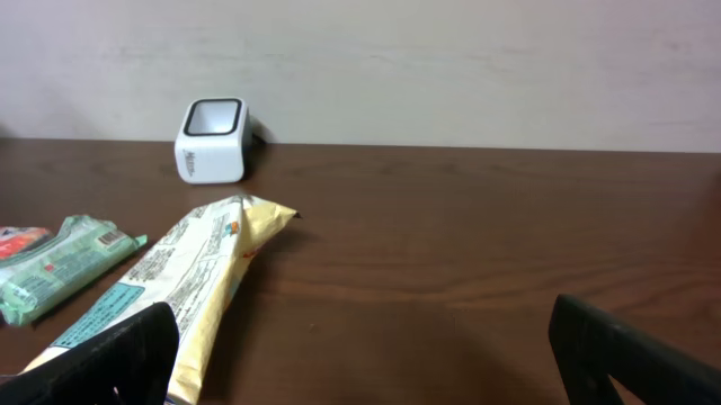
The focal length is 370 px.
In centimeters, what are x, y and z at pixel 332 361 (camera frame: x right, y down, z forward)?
(-1.8, 11.7, 26.5)

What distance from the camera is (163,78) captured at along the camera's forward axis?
1.869 feet

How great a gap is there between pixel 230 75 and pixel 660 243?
59.0cm

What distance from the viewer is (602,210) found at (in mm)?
427

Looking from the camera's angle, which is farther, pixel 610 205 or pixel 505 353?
pixel 610 205

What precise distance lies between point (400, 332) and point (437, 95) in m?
0.38

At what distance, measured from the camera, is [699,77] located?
0.51 meters

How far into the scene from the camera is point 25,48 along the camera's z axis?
0.56 meters

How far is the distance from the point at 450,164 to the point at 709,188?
32.7cm

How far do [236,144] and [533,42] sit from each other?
427mm

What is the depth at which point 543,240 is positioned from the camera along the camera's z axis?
381 mm

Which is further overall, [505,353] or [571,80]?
[571,80]

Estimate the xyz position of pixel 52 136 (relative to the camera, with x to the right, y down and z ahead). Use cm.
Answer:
(-54.3, -11.5, 64.5)

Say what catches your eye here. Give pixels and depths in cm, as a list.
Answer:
- bag [180,280]: 27.1 cm

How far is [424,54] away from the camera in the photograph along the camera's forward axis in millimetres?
520

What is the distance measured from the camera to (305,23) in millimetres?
510

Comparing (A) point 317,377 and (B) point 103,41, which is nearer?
(A) point 317,377

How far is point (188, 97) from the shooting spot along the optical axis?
0.58 m
